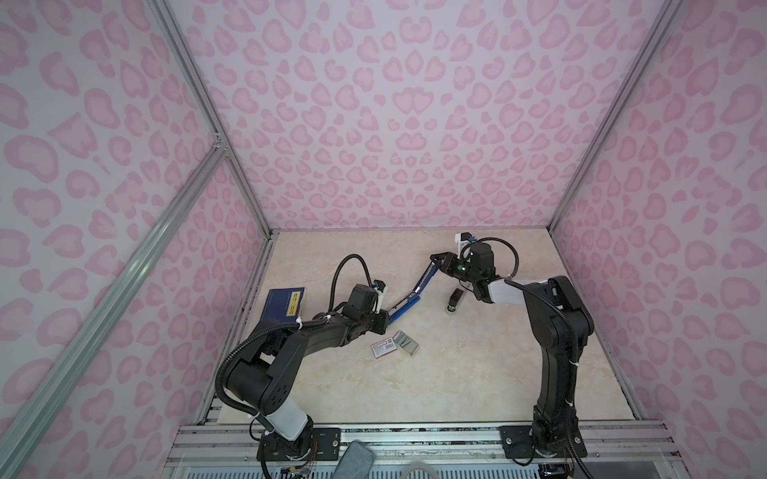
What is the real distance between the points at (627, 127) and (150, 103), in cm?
125.5
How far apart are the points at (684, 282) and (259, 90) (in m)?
1.22
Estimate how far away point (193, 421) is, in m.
0.82
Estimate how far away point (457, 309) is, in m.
0.99
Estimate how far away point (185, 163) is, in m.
0.80
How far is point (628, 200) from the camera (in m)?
0.89
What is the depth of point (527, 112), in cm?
91.7
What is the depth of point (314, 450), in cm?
73.2
